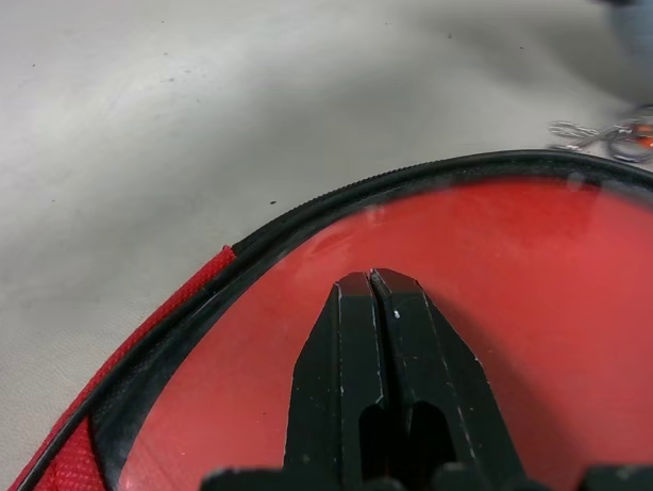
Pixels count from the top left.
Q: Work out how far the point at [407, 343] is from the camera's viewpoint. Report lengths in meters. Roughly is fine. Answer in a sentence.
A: The distance between the lens and the point at [407, 343] is 0.07 meters.
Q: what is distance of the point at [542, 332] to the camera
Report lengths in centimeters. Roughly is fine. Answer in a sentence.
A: The point at [542, 332] sits 10 centimeters from the camera.
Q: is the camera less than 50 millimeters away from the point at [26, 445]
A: no
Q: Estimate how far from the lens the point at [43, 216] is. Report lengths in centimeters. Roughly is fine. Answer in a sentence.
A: The z-distance from the camera to the point at [43, 216] is 14 centimeters.
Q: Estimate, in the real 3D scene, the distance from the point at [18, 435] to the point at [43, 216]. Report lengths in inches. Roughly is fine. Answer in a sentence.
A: The direct distance between the point at [18, 435] and the point at [43, 216] works out to 3 inches.
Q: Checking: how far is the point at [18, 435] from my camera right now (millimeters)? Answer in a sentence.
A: In this image, the depth of the point at [18, 435] is roughly 101 millimeters.
